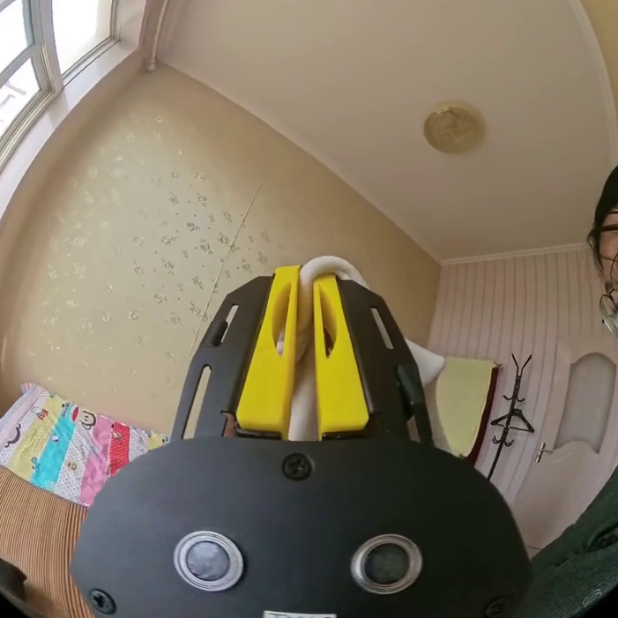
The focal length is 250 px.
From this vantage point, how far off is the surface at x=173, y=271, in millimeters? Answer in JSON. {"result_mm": 1686}
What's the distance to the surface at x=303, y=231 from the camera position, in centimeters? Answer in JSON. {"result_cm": 226.1}
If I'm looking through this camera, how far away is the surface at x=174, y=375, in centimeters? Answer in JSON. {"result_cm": 169.7}
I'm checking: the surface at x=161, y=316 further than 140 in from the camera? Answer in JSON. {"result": false}
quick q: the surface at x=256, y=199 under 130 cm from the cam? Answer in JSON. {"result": false}
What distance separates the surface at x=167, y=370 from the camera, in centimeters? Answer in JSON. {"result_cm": 166.9}
